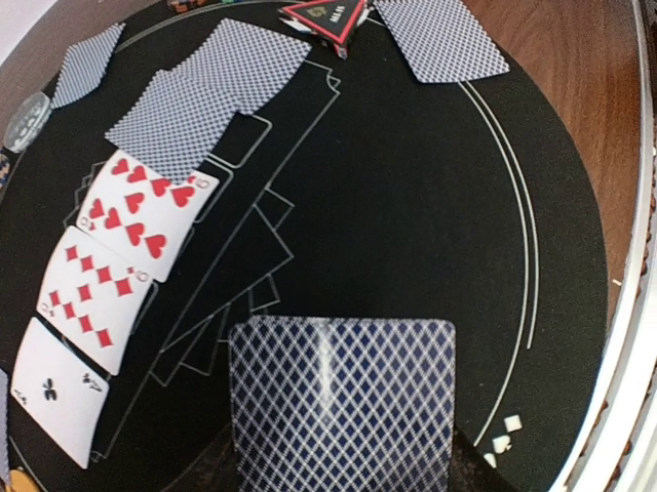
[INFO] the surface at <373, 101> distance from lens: 17.7 cm
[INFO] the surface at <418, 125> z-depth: 17.0 cm
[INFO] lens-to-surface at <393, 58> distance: 18.4 cm
